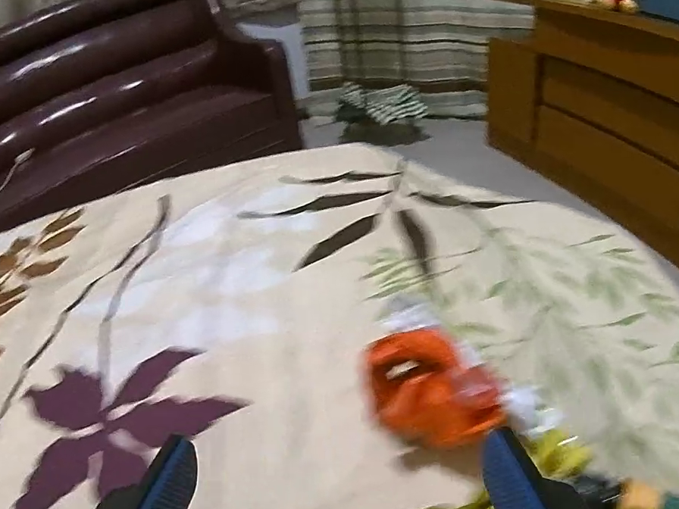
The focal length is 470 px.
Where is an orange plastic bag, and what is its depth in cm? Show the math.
Location: (438, 401)
Endpoints: (421, 329), (448, 447)
Size in the image = √((448 − 421)² + (447 − 329)²) = 121 px
Physical size ≈ 4.6 cm
Distance from the camera = focal length × physical size / size in the image = 470 × 4.6 / 121 = 17.9 cm
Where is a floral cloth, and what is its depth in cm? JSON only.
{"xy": [211, 306], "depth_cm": 26.3}
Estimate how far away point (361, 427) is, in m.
0.192
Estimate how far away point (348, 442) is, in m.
0.187
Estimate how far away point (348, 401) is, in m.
0.204
